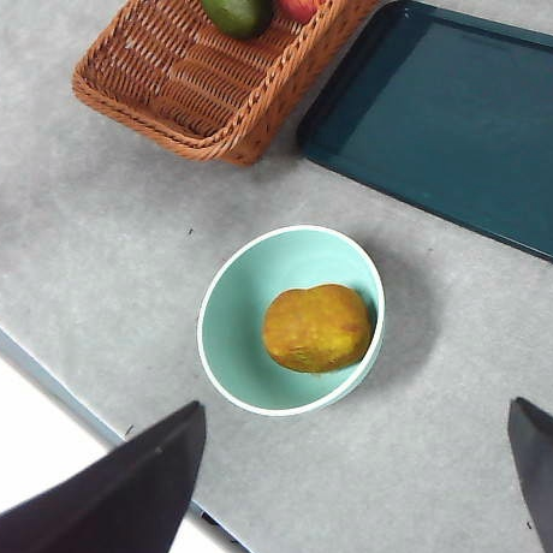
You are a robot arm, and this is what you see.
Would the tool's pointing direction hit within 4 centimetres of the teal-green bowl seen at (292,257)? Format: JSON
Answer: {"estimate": false}
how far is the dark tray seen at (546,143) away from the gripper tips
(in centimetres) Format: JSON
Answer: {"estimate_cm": 31.5}
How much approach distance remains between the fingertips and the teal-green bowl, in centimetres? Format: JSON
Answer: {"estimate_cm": 24.3}
